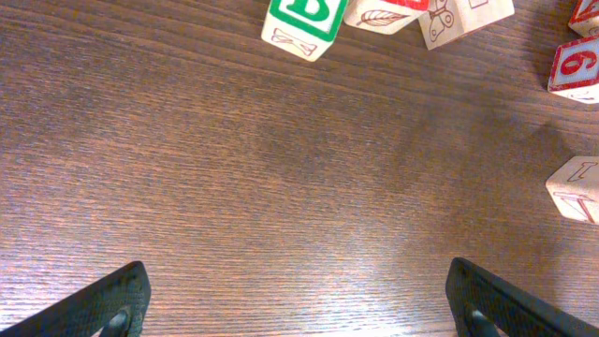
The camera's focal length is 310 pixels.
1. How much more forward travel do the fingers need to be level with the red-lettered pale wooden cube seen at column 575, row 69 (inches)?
4.4
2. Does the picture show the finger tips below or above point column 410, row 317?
above
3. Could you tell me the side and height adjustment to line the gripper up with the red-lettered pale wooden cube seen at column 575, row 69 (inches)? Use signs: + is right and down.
+6.3, -1.9
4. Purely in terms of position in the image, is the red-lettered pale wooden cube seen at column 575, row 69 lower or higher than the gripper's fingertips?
higher
